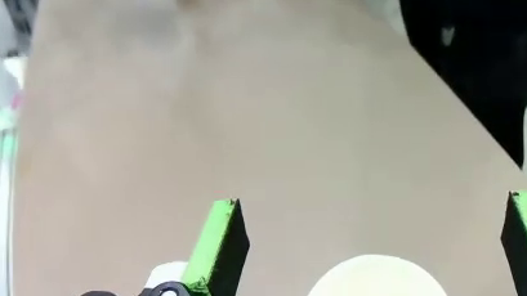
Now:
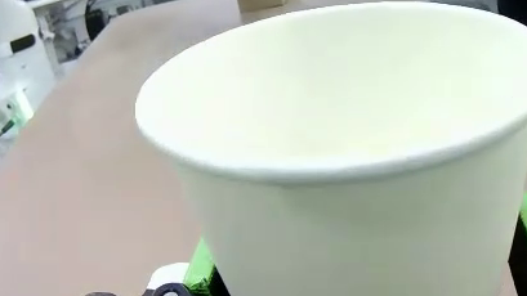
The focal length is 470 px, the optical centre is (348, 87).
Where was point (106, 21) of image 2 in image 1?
out of view
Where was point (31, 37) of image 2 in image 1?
out of view
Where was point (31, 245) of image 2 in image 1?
[95, 288]
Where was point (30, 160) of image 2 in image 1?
[44, 197]
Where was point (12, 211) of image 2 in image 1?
[58, 257]
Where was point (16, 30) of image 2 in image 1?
out of view
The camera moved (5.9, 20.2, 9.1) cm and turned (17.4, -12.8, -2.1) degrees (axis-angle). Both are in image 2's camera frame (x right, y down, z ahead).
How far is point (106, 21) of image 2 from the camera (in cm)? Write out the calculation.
Match in image 1: out of view, so can't triangulate
Estimated depth ≈ 214.3 cm
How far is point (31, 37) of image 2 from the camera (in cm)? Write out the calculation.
Match in image 1: out of view, so can't triangulate
Estimated depth ≈ 75.6 cm
